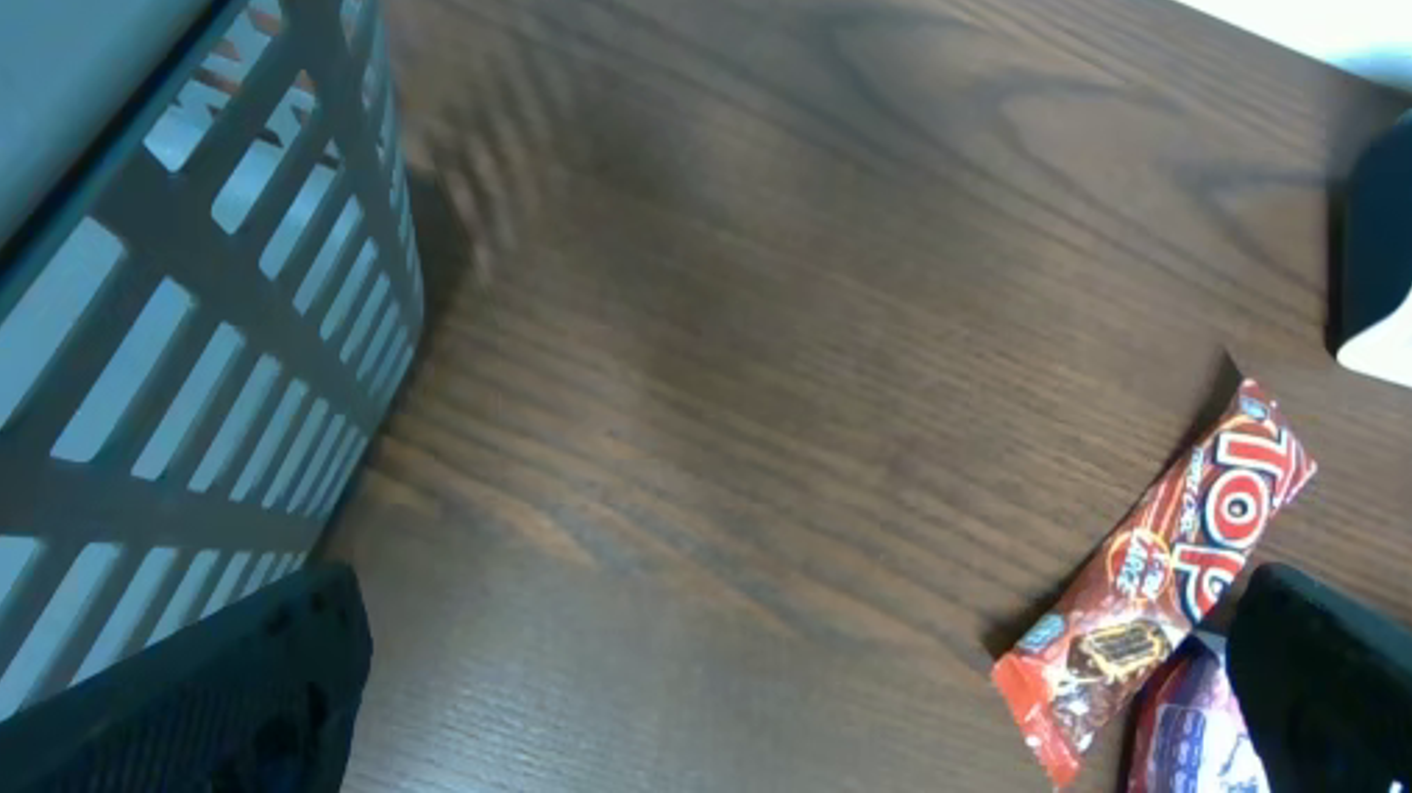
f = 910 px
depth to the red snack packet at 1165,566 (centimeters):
34.7
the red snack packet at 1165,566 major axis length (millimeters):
162
